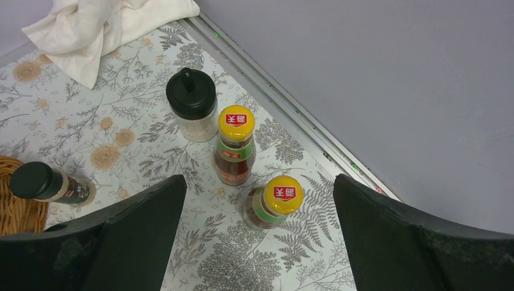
Distance, please: fingertips to the jar at (52, 186). Report lengths in inches. Round it. Format: JSON -> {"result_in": 11}
Does the extended centerline of the gripper come within 1 inch of the sauce bottle at (234, 150)? Format: JSON -> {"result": false}
What lateral correction lines the TCP up with the wicker tray at (22, 211) (inches)? Round it. Format: JSON Count right as positive. -> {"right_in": -11}
Forward gap along the gripper's pointing direction between gripper tips and the wicker tray at (22, 211) (inches)? Round it. Format: JSON -> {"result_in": 2}
